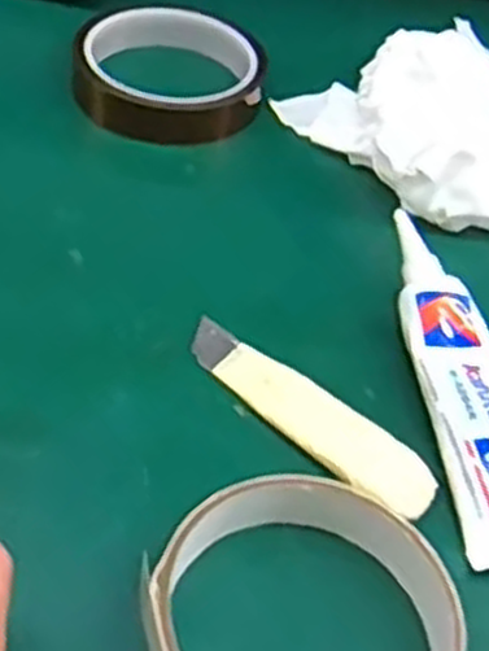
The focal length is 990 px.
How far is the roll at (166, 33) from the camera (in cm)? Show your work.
Edges: (72, 75), (265, 75)
Actual size across the view ≈ 9.2 cm
Size in the image = 265 - 72 = 193 px
Distance from the camera = focal length * actual size / size in the image = 990 * 9.2 / 193 = 47.2 cm
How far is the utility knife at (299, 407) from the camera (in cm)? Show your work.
Edges: (193, 339), (432, 502)
Actual size across the view ≈ 9.8 cm
Size in the image = sqrt((432 - 193)^2 + (502 - 339)^2) = 289 px
Distance from the camera = focal length * actual size / size in the image = 990 * 9.8 / 289 = 33.6 cm
